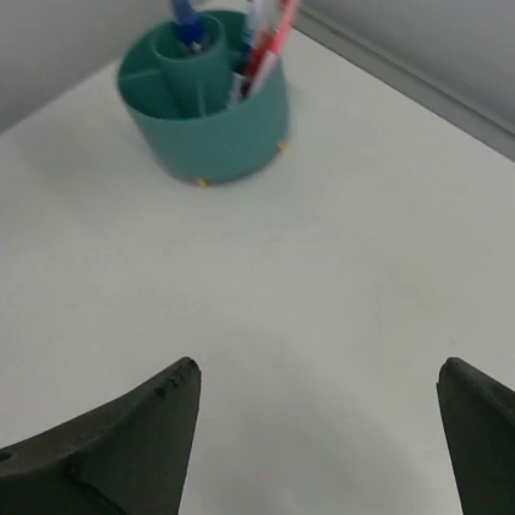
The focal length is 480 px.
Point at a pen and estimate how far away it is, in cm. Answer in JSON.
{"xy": [187, 23], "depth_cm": 38.4}
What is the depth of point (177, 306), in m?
0.42
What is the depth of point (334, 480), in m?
0.35
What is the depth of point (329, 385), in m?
0.38
